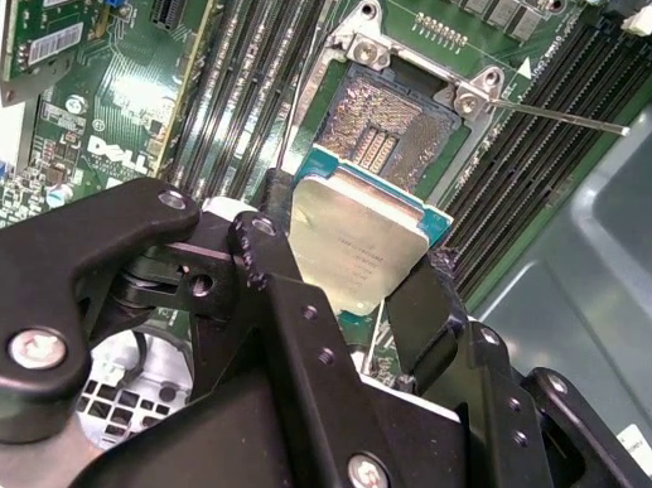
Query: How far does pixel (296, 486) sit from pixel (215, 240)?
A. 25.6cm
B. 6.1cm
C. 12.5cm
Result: B. 6.1cm
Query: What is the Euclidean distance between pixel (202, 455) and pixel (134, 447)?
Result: 0.8cm
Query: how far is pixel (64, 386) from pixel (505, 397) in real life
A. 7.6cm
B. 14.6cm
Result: A. 7.6cm
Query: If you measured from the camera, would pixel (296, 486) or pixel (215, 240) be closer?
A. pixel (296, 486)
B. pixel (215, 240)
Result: A. pixel (296, 486)
